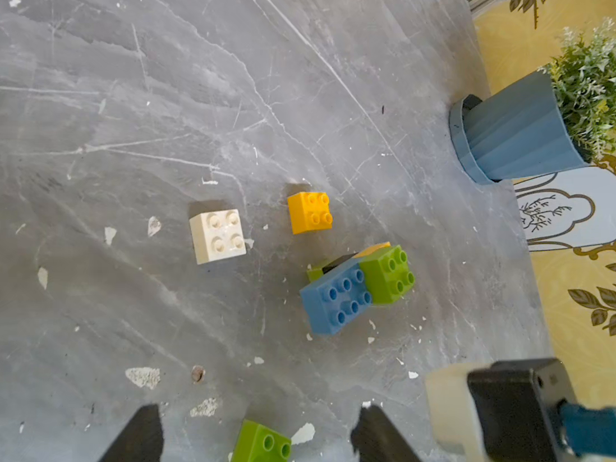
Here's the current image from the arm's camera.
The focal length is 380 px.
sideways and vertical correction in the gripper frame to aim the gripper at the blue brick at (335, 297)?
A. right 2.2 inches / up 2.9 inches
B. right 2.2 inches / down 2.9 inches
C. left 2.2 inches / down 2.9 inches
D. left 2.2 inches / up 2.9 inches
B
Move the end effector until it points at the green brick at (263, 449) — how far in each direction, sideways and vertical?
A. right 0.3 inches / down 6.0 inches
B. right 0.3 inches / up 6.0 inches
A
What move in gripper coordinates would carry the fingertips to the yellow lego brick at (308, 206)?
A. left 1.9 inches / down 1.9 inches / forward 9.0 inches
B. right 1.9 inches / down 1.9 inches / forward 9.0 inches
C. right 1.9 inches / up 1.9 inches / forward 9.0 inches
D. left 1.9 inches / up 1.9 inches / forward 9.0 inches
B
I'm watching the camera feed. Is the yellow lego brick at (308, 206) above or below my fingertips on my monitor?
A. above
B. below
A
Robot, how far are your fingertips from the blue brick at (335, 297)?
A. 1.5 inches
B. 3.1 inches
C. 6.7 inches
C
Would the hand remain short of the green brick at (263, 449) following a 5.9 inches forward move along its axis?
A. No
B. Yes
A
